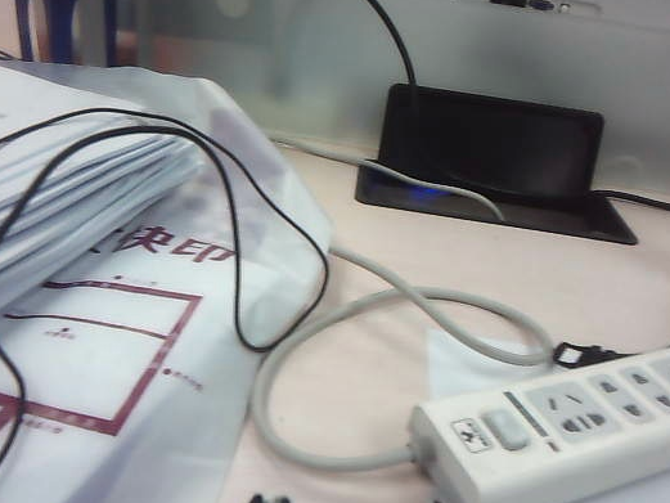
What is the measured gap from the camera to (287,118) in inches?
26.39

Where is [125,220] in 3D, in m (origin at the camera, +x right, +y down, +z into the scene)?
(-0.133, -0.019, 0.370)

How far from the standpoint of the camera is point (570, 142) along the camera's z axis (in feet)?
2.02

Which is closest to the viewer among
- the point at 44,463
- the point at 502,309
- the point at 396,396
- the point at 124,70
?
the point at 44,463

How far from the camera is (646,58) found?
1.978ft

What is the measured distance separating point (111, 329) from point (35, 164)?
114 millimetres

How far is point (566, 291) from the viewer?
45.3cm

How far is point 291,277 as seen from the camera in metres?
0.36

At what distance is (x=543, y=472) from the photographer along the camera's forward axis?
251 millimetres

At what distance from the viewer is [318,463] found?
273 mm

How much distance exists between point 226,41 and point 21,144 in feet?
1.09

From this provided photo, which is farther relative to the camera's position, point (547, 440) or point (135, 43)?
point (135, 43)

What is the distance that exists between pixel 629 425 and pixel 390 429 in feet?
0.38

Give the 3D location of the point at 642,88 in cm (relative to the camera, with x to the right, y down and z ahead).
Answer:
(31.7, -16.8, 61.8)

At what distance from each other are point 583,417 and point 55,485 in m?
0.23

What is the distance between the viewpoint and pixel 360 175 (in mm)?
600

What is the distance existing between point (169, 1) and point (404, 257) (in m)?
0.38

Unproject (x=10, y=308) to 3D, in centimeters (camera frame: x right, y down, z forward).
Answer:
(-16.9, 3.0, 30.3)

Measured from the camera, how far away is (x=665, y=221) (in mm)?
598

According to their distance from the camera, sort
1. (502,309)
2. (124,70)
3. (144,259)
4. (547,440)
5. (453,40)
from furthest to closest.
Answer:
(453,40)
(124,70)
(502,309)
(144,259)
(547,440)

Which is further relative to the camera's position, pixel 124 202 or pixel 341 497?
pixel 124 202

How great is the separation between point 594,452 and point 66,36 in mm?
532

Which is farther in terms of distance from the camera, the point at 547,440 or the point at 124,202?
the point at 124,202
